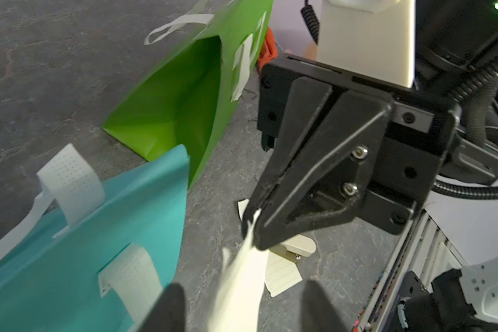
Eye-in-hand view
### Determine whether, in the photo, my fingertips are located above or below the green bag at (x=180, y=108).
below

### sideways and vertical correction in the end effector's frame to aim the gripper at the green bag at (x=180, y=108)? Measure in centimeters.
left 7.5 cm / down 9.5 cm

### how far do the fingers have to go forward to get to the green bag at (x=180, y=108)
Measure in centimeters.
32.8 cm

